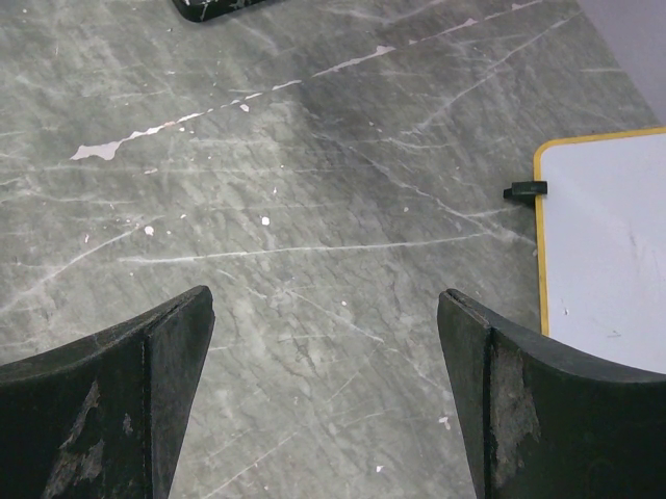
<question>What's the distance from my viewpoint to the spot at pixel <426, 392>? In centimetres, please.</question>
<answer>It's 34.5 cm away.</answer>
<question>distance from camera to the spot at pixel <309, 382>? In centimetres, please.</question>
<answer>Estimated at 32.8 cm.</answer>
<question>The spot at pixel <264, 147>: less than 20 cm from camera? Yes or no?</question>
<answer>No.</answer>
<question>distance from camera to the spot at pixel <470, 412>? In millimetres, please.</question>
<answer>The spot at pixel <470, 412> sits about 115 mm away.</answer>
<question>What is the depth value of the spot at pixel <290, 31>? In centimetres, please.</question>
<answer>41.0 cm.</answer>
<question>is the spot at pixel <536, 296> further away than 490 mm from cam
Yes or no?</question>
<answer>No.</answer>
